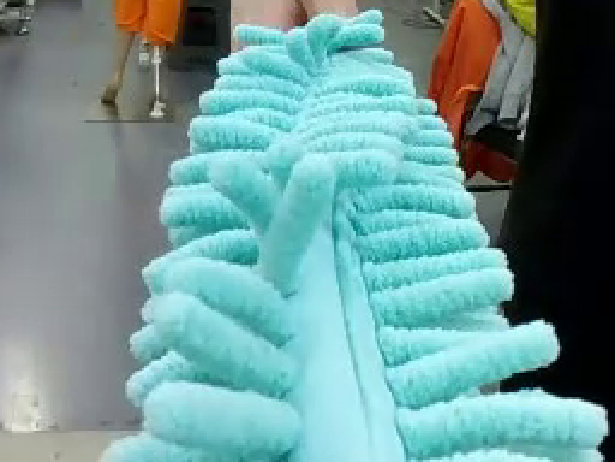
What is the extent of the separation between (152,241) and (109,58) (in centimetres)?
181.7

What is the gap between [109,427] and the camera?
1.796 metres

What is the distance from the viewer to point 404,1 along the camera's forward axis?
17.766ft

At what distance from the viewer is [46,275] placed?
2311 mm

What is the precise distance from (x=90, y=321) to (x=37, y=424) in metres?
0.405

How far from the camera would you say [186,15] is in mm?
4139

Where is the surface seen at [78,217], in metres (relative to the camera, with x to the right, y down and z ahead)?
(-0.705, -0.036, 2.614)

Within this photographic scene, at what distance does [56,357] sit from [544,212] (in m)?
1.511

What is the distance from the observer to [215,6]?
4.075 metres

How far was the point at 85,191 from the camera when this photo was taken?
276.9 cm

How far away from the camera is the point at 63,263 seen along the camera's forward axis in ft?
7.763

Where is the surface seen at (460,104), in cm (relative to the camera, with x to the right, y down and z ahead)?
(42.4, -34.5, 236.1)

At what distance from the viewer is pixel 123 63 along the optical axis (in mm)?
3474

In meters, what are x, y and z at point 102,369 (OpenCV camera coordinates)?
(-0.476, 0.326, 1.974)

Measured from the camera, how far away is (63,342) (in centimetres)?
204.6

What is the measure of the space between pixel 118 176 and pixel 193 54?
139.1 cm

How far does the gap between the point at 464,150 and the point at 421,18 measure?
108.34 inches
